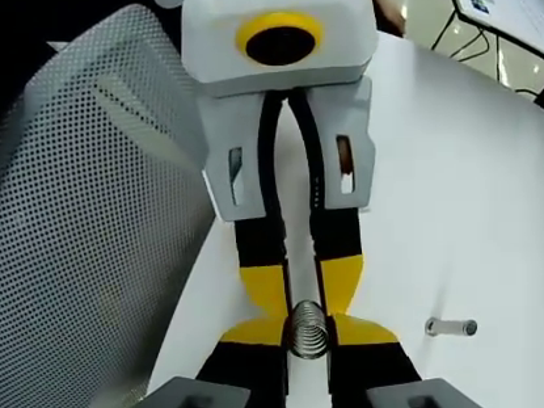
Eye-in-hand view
[request] Could you check which is nearer to the camera, pixel (379, 204) or pixel (404, 106)?
[reply] Pixel (379, 204)
[request] Which of these is closer to the viewer: pixel (174, 260) or pixel (231, 186)?
[reply] Pixel (231, 186)
[request] Need depth of pixel (324, 123) from the camera.
[reply] 115 millimeters
[request] the depth at pixel (430, 349)?
[reply] 179 millimeters
[request] For this image, is pixel (397, 219) less than 100 millimeters away from the camera? Return a boolean.
[reply] False
